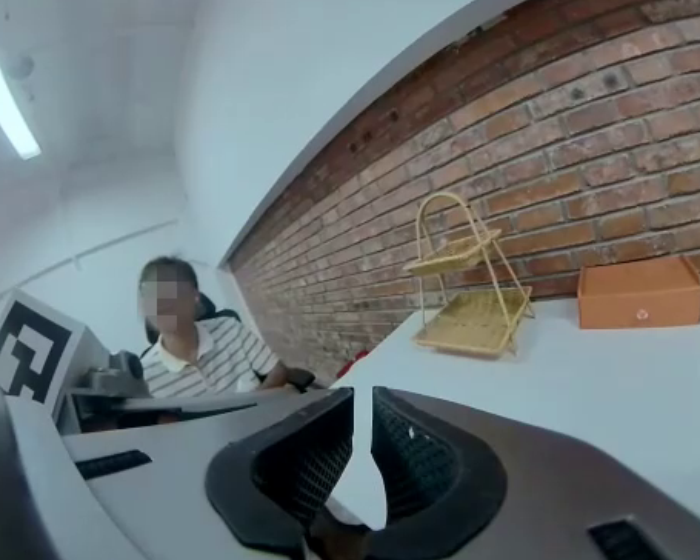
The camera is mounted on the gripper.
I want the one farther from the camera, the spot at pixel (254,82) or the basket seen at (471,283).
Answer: The spot at pixel (254,82)
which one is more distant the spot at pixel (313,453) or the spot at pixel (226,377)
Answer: The spot at pixel (226,377)
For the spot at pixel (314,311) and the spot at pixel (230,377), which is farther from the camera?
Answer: The spot at pixel (314,311)
